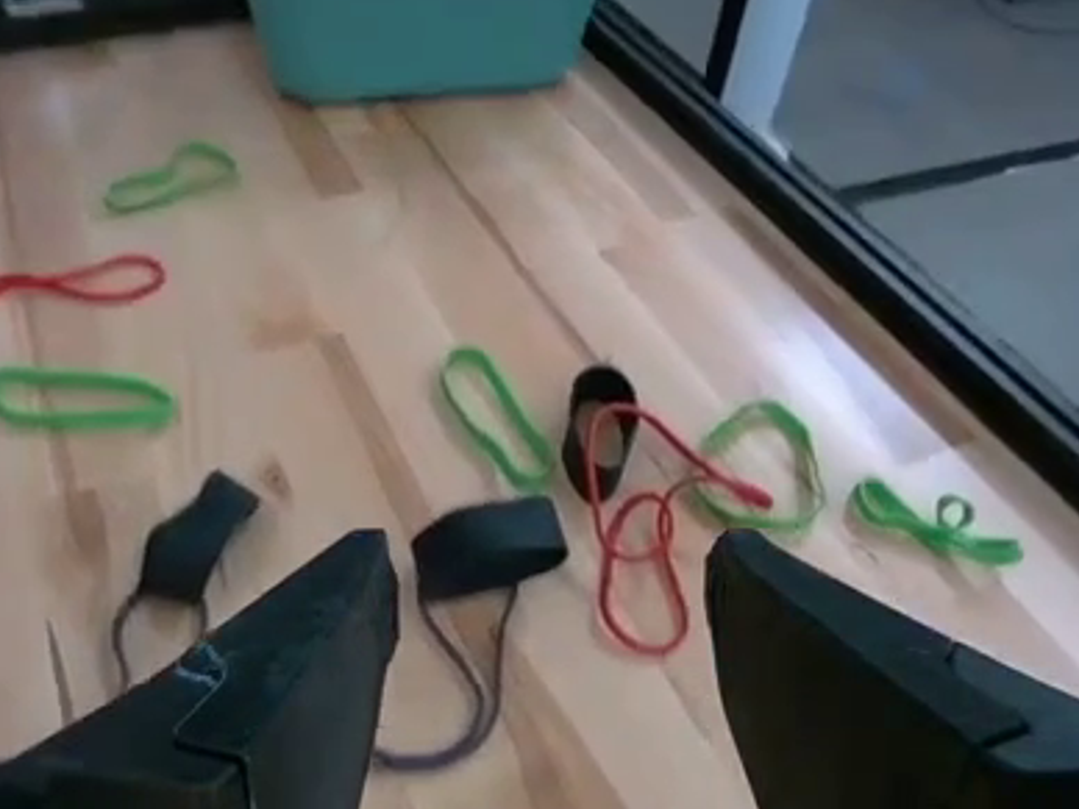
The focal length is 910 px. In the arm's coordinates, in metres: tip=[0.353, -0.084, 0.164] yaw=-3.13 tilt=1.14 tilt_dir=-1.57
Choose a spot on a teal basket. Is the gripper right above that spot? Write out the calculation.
Teal basket: pixel (401, 12)
Spot straight below the gripper: below the picture
Error right in the picture ~ -0.049 m
Error up in the picture ~ 0.415 m
Picture right, in the arm's axes = (cos(yaw), sin(yaw)) = (cos(-3.13), sin(-3.13)) = (-1.000, -0.012)
Picture up, in the arm's axes = (-sin(yaw), cos(yaw)) = (0.012, -1.000)
Move = error right * picture right + error up * picture up = -0.049 * (-1.000, -0.012) + 0.415 * (0.012, -1.000) = (0.054, -0.414) m
Target = tip + move = (0.353, -0.084) + (0.054, -0.414) = (0.407, -0.498) m
Length of the move = sqrt(0.054**2 + (-0.414)**2) = 0.418 m
Lined up (within 0.02 m)? 0.418 >= 0.02, so no
